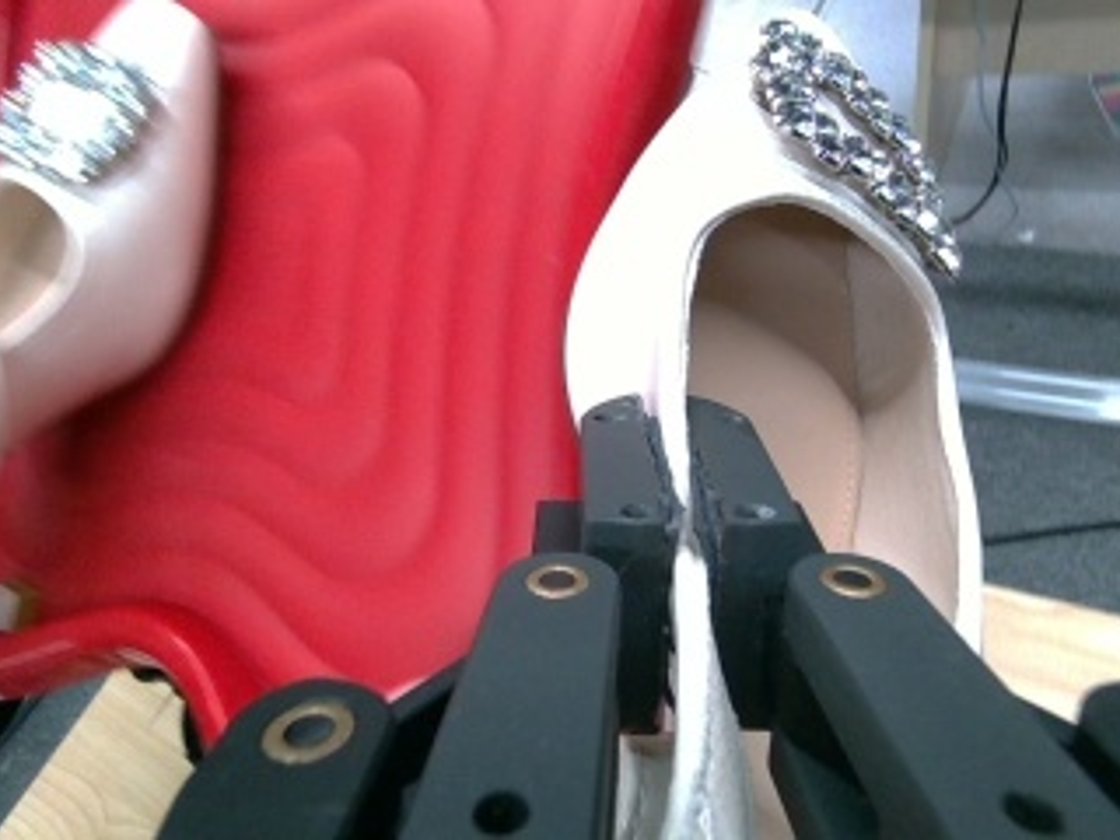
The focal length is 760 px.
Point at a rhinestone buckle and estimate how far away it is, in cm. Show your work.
Position in the image: (64, 131)
Edge pixels: (29, 168), (114, 62)
Span in pixels = √((114 − 29)² + (168 − 62)²) = 136 px
Real span ≈ 3.9 cm
Distance from the camera = focal length × real span ÷ span in pixels = 760 × 3.9 ÷ 136 = 21.8 cm
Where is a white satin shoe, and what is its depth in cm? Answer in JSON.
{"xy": [120, 92], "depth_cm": 21.5}
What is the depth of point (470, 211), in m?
0.21
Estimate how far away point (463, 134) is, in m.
0.21
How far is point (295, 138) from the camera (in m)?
0.23
